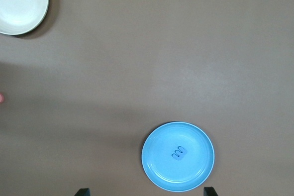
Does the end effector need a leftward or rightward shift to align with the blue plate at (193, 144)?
right
